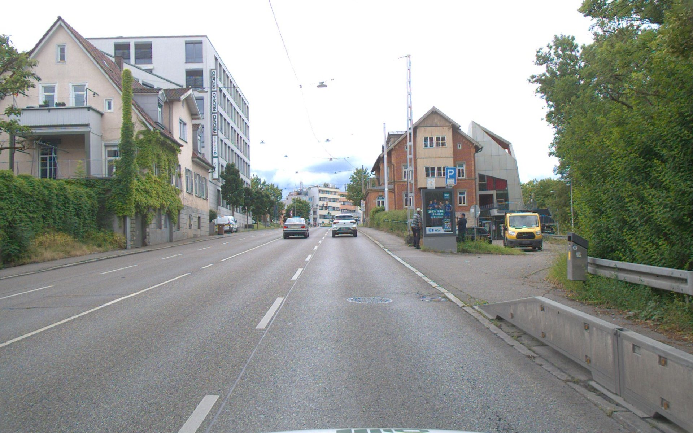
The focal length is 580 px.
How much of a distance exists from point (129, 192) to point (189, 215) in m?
14.2

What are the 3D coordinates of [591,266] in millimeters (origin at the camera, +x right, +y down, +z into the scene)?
(4432, 942, 10801)

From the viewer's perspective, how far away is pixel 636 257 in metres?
10.2

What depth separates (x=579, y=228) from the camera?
39.5 feet

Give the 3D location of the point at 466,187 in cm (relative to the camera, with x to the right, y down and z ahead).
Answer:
(1435, -310, 7305)

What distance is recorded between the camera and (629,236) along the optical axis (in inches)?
387

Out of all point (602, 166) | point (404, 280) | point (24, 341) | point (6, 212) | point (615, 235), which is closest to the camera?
point (24, 341)

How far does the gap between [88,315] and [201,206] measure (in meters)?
41.5

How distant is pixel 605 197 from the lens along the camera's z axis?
10.7m

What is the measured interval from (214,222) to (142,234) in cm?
1945

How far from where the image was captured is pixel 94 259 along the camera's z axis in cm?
2417

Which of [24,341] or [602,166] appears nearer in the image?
[24,341]

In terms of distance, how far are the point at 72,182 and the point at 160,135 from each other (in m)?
7.01

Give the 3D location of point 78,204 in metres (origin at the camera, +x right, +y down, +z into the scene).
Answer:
(-13.36, -0.42, 28.46)

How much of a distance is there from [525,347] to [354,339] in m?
2.07

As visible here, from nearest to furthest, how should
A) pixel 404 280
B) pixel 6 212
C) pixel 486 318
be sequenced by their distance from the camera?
pixel 486 318 < pixel 404 280 < pixel 6 212

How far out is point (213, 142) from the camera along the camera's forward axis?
7404 centimetres

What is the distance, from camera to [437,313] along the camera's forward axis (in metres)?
9.26

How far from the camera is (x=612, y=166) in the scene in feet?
33.7

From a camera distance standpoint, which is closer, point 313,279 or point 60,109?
point 313,279

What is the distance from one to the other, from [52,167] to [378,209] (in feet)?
116

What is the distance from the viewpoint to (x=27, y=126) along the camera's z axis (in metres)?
34.4

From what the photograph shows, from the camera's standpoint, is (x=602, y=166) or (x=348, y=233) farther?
(x=348, y=233)
